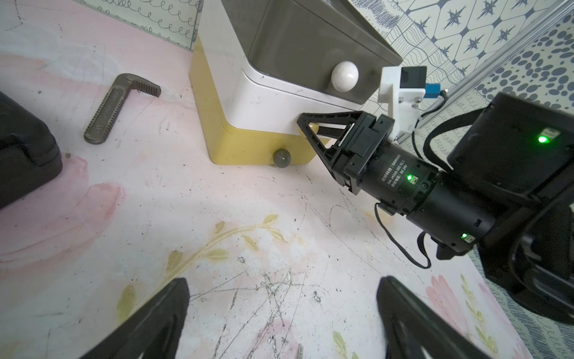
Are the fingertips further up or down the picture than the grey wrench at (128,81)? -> Down.
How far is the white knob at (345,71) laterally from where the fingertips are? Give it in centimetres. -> 6.6 centimeters right.
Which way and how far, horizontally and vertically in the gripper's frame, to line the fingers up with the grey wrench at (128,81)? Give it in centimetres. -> 21.3 centimeters left; 7.0 centimeters up.
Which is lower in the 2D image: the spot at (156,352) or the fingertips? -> The spot at (156,352).
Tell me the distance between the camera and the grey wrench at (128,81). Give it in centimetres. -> 27.8 centimeters.
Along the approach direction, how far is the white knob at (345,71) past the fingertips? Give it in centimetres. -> 17.3 centimeters.
